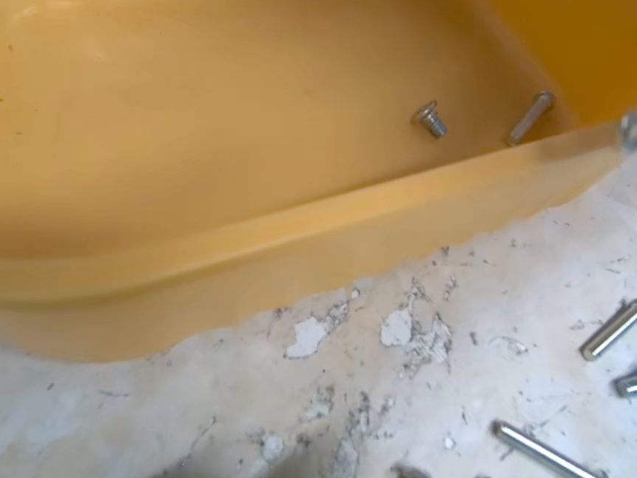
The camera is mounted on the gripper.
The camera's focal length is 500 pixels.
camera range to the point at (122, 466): 122 mm
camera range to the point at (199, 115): 171 mm
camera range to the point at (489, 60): 215 mm
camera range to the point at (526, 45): 214 mm
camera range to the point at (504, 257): 173 mm
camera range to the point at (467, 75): 208 mm
